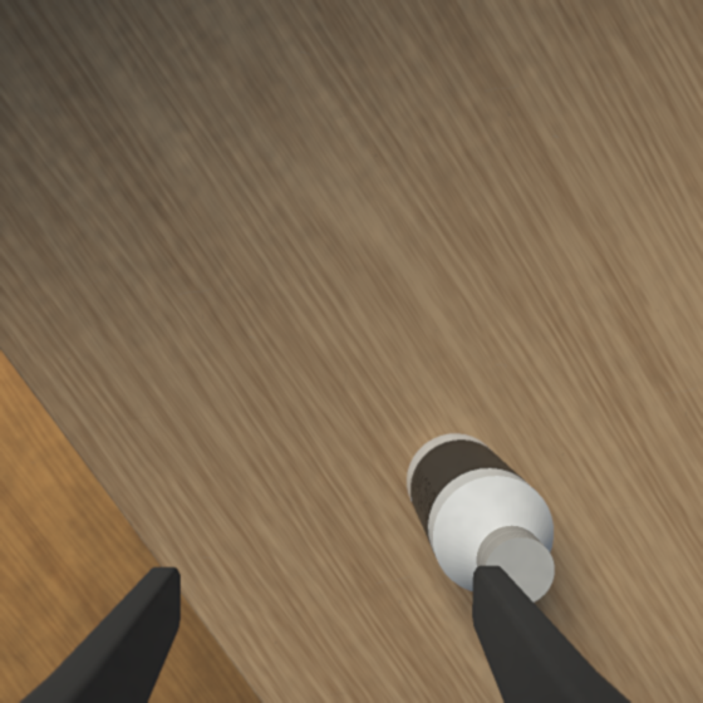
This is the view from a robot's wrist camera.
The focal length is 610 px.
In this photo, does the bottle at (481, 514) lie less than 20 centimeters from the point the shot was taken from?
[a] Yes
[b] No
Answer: [b] No
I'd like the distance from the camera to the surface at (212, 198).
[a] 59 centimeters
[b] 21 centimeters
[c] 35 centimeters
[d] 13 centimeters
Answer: [c] 35 centimeters
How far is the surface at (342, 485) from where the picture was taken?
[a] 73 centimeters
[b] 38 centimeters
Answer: [b] 38 centimeters
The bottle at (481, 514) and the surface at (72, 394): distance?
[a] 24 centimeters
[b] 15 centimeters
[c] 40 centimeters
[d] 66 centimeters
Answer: [a] 24 centimeters
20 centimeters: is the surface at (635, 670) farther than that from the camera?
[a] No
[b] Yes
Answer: [b] Yes
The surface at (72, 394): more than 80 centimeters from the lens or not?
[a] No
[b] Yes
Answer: [a] No
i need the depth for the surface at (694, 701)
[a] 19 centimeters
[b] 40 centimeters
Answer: [b] 40 centimeters
